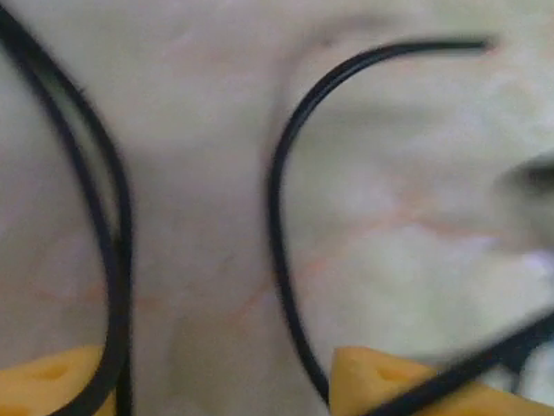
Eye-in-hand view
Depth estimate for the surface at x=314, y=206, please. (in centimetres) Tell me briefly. Estimated at 11.4 cm.
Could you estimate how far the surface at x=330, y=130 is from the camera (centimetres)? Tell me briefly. Depth: 11.7 cm.
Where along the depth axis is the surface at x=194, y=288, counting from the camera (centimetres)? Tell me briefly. Looks like 10.4 cm.
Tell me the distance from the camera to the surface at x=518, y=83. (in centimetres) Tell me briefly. Depth: 13.5 cm.
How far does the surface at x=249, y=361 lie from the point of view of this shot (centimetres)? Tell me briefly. 10.6 cm from the camera.
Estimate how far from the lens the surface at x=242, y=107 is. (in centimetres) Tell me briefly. Somewhere near 11.1 cm.
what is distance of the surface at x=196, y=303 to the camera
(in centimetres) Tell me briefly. It's 10.4 cm away.
